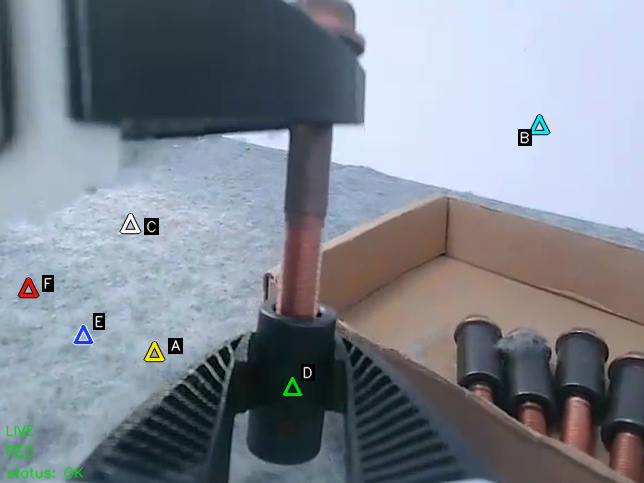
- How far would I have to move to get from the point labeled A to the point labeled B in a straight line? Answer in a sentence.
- That's roughly 31.8 cm.
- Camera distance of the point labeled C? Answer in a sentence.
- The camera is 34.4 cm from the point labeled C.
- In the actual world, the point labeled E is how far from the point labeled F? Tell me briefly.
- Straight line: 6.1 cm.
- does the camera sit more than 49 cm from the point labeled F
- No.
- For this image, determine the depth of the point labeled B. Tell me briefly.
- Approximately 38.0 cm.
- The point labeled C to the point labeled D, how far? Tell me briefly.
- Approximately 27.3 cm.
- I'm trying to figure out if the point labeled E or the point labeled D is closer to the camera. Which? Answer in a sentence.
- The point labeled D is the nearer one.
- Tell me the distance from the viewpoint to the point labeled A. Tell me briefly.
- Around 21.8 cm.
